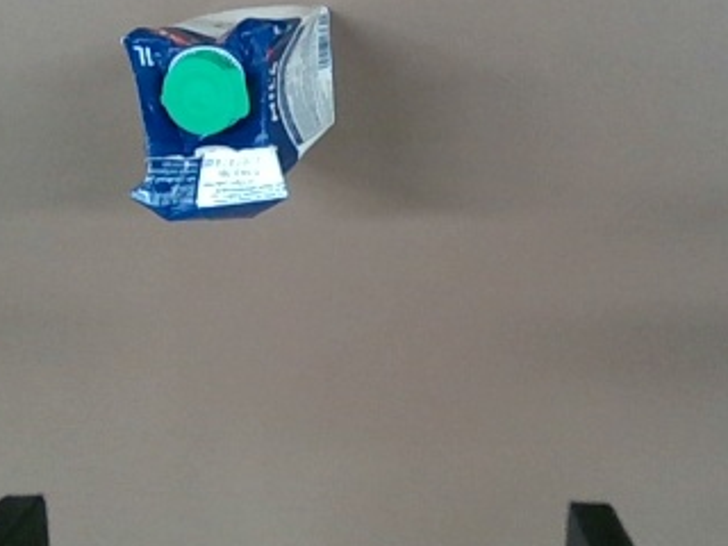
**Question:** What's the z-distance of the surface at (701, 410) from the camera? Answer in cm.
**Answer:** The camera is 58.6 cm from the surface at (701, 410).

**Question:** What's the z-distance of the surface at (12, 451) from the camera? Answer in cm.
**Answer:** About 62.0 cm from the camera.

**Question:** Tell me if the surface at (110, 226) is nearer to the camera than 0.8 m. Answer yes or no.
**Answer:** Yes.

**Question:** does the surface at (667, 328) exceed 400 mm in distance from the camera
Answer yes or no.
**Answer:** Yes.

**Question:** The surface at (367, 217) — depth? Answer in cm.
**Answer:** Around 55.3 cm.

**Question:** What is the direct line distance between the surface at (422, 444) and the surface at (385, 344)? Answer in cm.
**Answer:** Around 7.7 cm.

